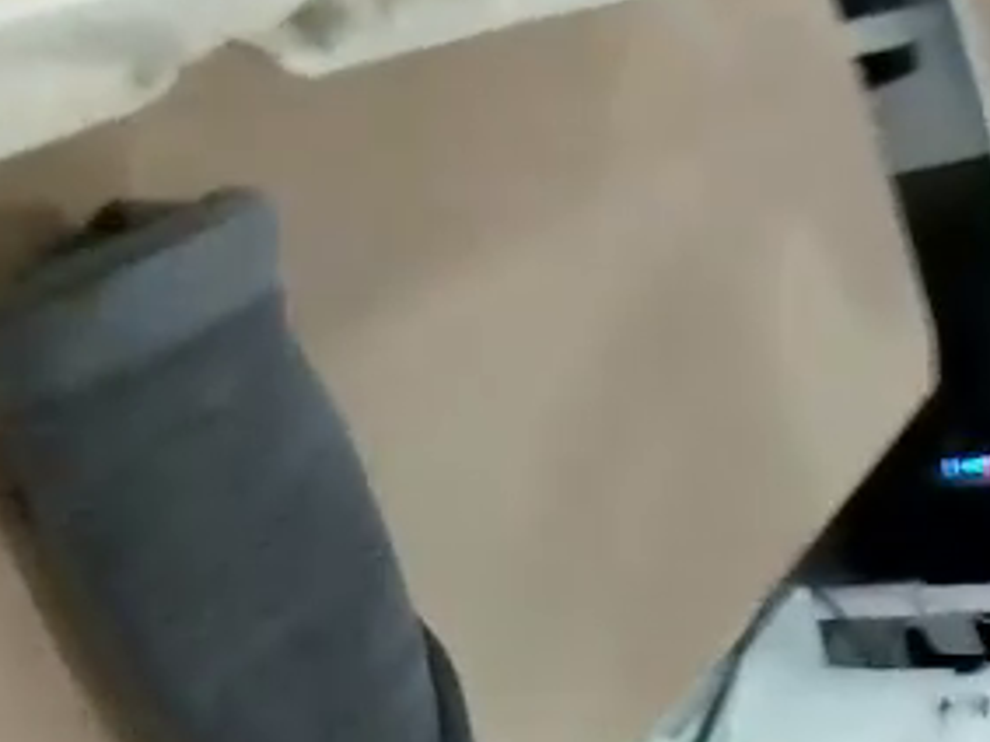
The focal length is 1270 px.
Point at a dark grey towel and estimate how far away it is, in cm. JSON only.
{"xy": [180, 463], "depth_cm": 29.3}
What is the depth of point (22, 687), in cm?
32.2
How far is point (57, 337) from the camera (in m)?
0.279
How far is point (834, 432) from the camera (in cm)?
75.0
